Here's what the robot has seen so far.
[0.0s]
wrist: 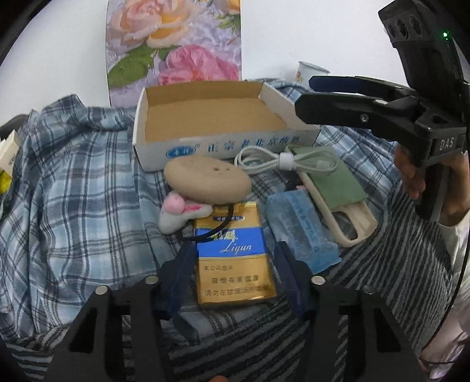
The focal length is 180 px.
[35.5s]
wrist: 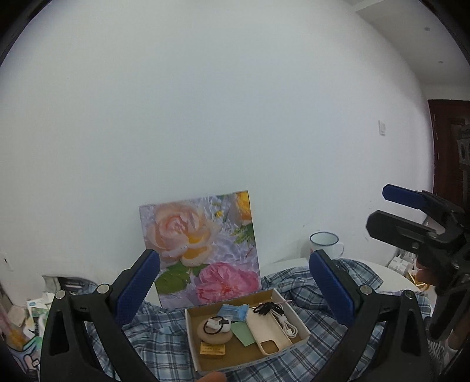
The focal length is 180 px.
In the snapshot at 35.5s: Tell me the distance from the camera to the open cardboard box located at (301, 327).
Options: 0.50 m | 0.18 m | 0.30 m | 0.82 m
0.30 m
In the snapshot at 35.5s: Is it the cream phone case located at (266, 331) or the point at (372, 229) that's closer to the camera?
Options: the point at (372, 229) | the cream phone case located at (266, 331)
the point at (372, 229)
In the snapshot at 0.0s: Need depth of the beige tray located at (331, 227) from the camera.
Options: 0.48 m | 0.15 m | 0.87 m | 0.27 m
0.15 m
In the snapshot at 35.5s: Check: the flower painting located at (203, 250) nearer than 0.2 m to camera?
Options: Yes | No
No
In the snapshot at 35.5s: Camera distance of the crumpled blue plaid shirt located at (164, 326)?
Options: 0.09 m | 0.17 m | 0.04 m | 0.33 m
0.33 m
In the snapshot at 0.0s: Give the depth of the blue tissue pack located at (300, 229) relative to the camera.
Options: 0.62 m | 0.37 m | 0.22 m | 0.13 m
0.13 m
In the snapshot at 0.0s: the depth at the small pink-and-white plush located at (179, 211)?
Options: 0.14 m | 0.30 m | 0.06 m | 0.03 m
0.14 m
